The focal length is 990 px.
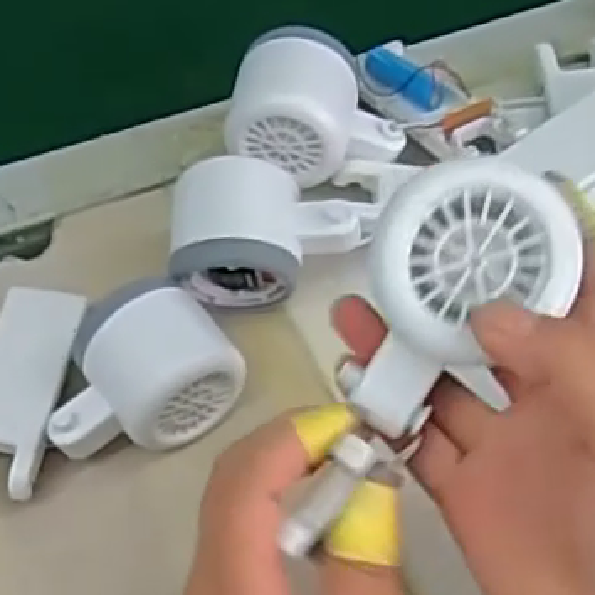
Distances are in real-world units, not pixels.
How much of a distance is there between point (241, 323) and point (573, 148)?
0.574 feet

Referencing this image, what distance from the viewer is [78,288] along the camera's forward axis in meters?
0.476

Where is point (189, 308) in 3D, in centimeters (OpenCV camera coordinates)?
(-4.6, 0.5, 41.8)

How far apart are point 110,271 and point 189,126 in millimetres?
93

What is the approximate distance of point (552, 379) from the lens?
25.9cm

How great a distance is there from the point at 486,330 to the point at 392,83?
10.85 inches

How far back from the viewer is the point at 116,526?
1.354 feet

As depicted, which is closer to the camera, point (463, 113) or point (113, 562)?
point (113, 562)

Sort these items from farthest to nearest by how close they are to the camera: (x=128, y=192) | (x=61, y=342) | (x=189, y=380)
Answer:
(x=128, y=192)
(x=61, y=342)
(x=189, y=380)

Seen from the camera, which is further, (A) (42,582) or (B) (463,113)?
(B) (463,113)

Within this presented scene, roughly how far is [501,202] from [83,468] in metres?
0.234

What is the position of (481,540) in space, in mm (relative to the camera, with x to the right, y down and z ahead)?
(55, 73, 295)

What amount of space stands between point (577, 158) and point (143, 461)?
0.243m

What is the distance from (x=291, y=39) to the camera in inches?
18.65

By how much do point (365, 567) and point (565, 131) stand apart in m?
0.273

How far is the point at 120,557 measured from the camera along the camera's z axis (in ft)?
1.333

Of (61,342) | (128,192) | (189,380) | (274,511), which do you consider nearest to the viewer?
(274,511)

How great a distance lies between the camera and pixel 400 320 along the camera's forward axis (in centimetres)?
28.3

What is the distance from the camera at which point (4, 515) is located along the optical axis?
1.374 ft

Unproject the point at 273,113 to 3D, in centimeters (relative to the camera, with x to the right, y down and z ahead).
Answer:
(-1.1, -8.3, 46.2)

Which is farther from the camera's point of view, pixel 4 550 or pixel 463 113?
pixel 463 113

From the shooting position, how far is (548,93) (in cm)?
51.2

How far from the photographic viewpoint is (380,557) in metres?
0.282
